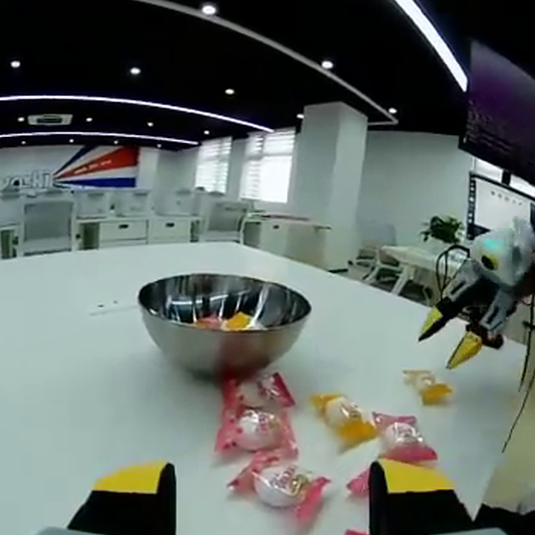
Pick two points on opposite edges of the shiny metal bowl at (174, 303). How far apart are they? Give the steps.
Actual size ≈ 15.9 cm
Opposite edges: (145, 324), (303, 324)
Size in the image = 303 - 145 = 158 px
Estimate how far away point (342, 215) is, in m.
4.33
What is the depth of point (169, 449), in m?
0.25
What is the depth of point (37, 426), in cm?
22.6
